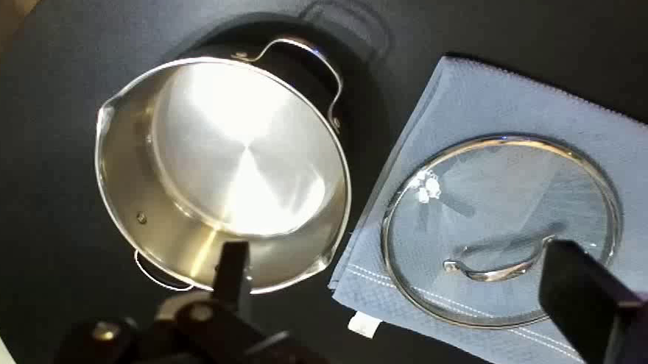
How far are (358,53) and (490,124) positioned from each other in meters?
0.152

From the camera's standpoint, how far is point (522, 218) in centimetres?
60.7

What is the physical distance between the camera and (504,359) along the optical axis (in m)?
0.693

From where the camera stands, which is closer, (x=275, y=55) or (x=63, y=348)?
(x=63, y=348)

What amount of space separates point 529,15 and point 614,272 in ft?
1.011

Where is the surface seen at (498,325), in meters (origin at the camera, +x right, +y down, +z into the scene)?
(0.214, 0.178, 0.667)

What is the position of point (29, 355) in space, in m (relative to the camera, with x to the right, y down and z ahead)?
(-0.463, 0.273, 0.815)

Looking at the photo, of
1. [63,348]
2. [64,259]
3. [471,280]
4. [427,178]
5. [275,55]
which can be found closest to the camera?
[63,348]

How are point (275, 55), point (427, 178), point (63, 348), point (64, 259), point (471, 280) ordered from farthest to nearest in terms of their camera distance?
1. point (64, 259)
2. point (471, 280)
3. point (427, 178)
4. point (275, 55)
5. point (63, 348)

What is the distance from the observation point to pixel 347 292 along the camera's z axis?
69.2 centimetres

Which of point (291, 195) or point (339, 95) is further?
point (291, 195)

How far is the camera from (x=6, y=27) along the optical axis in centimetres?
145.1

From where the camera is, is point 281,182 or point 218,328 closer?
point 218,328

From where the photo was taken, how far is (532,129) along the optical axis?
558 millimetres

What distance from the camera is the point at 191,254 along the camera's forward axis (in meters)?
0.612

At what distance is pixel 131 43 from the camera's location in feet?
1.908

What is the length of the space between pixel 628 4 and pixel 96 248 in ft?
2.165

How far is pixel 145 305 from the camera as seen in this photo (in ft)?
2.431

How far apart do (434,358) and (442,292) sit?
0.389ft

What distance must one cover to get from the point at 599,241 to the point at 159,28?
529 millimetres

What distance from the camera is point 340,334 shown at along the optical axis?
2.394 ft

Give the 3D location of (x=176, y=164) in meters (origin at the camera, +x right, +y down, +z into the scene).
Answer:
(-0.176, -0.021, 0.636)

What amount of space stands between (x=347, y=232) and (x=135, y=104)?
282mm
